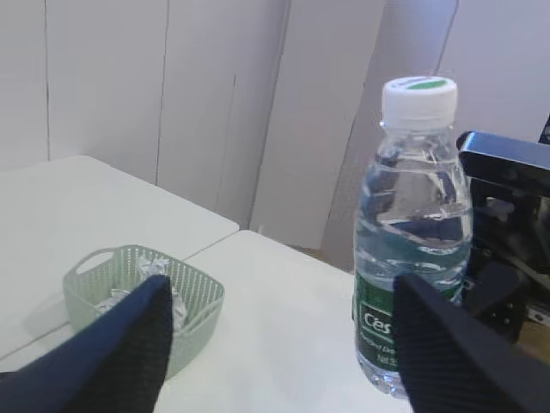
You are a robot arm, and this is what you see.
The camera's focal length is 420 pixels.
Looking at the image, how far left or right of the fingertips is the bottle at (417,216)? Something like 6.3 centimetres to the right.
Would a 20 centimetres advance of the TCP along its approach vector fall short of the bottle at (417,216)? (Y/N) N
